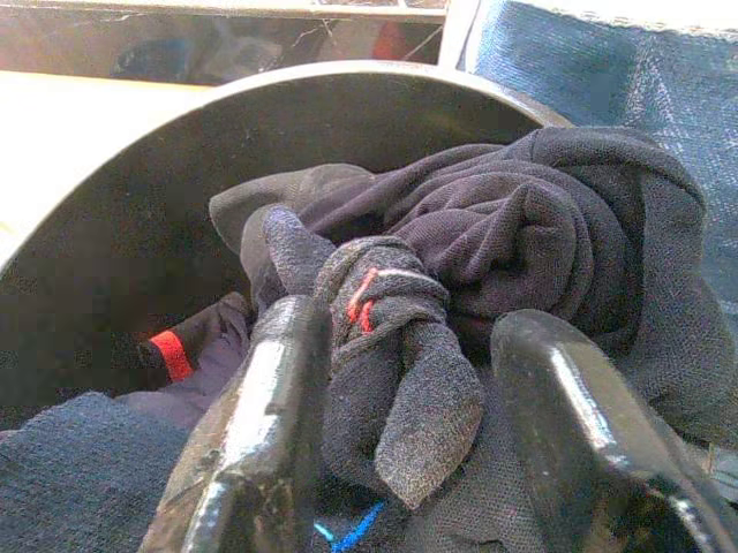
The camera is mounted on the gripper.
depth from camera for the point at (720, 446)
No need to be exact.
0.12 metres

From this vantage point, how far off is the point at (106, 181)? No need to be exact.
0.26 metres

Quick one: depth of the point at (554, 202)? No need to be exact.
0.13 metres

